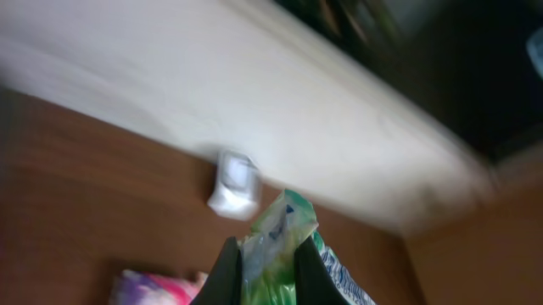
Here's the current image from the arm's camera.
Please report the distance between the lens and point x=146, y=192. 56.5 centimetres
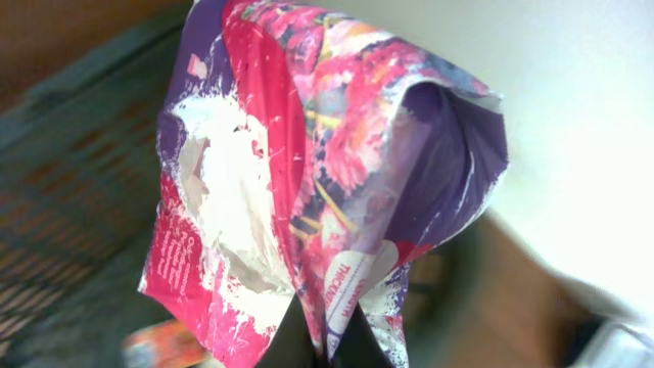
Please report the distance between the lens and point x=53, y=149. 22.1 centimetres
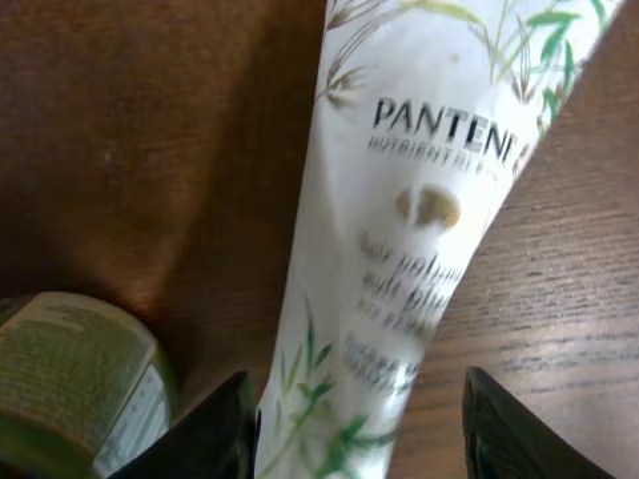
Please report the distance between the lens and point x=634, y=32. 11.3 centimetres
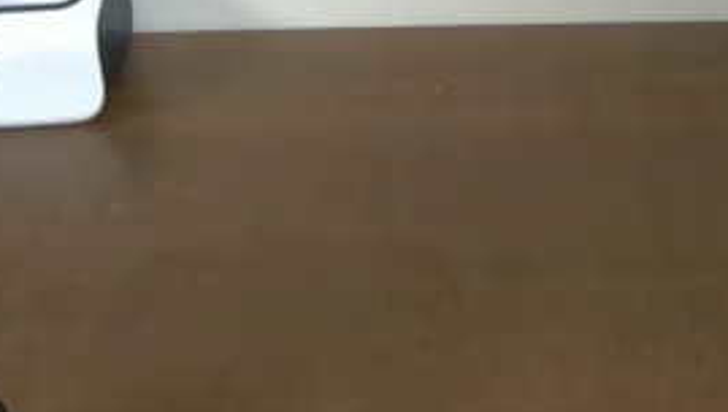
Please report the distance between the lens and point x=699, y=226. 40.2 centimetres
